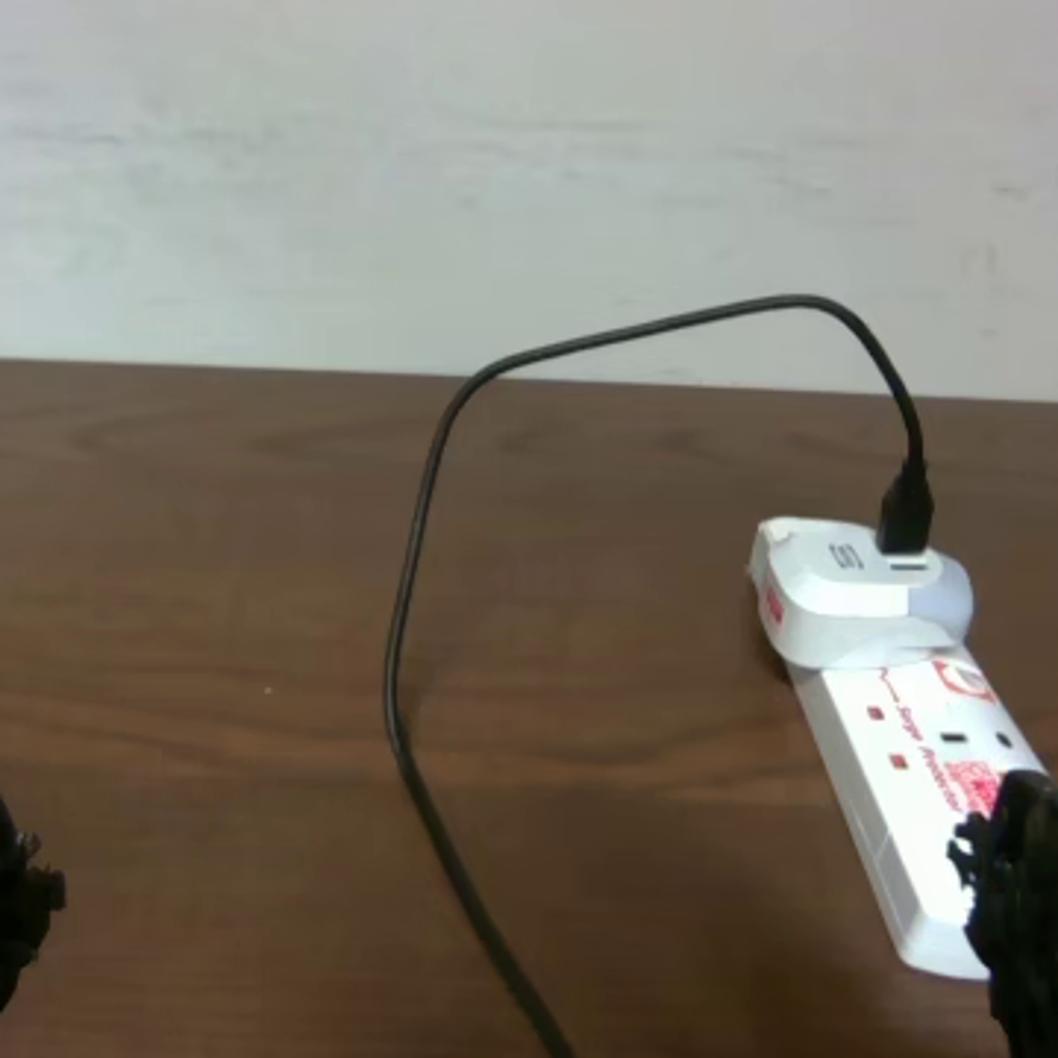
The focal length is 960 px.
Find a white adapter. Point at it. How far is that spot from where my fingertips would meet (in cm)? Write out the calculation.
Where the fingertips would meet: at (480, 875), depth ≈ 9.5 cm
White adapter: at (865, 612), depth ≈ 32.6 cm
Forward = object depth - fingertip depth = 32.6 - 9.5 = 23.1 cm
Right of the fingertips ≈ 13.1 cm
Down from the fingertips ≈ -0.5 cm
Total distance = √(forward² + right² + down²) = √(23.1² + 13.1² + (-0.5)²) = 26.6 cm
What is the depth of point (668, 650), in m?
0.378
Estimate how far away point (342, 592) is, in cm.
41.0
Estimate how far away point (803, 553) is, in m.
0.339
